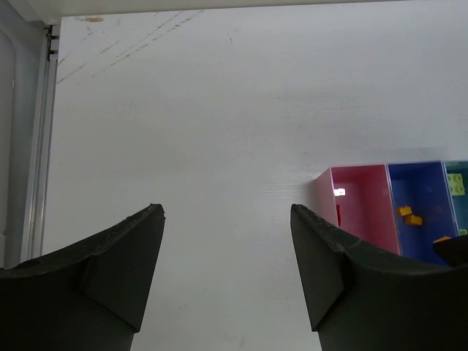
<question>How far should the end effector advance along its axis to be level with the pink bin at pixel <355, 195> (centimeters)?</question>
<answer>The forward distance from the fingertips along the tool axis to the pink bin at pixel <355, 195> is 16.7 cm.</answer>
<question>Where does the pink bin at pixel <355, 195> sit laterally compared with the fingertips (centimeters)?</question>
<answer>The left/right gap between the gripper fingers and the pink bin at pixel <355, 195> measures 18.4 cm to the right.</answer>
